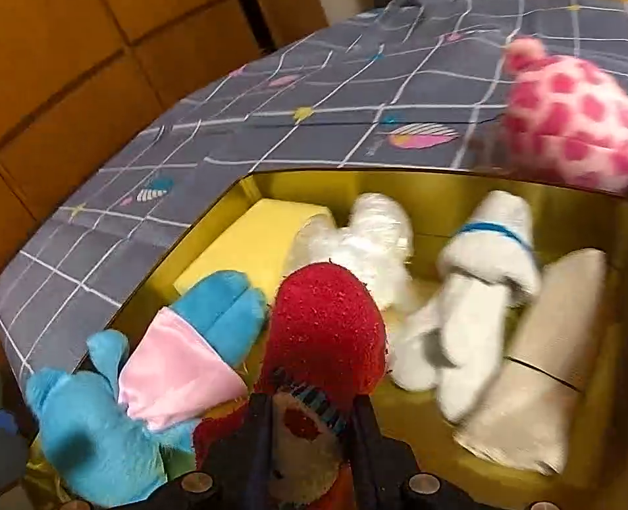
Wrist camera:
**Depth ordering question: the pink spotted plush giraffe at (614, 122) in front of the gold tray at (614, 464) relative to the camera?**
no

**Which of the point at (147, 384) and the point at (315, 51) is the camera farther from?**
That's the point at (315, 51).

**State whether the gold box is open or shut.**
The gold box is open.

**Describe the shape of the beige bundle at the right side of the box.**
It is a long, roughly cylindrical roll.

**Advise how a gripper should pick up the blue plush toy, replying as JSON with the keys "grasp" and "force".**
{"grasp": "close the jaws around the middle of its soft body", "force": "gentle, since the plush squashes easily"}

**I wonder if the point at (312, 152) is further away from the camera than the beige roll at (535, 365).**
yes

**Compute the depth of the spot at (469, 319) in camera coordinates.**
I'd say 0.175 meters.

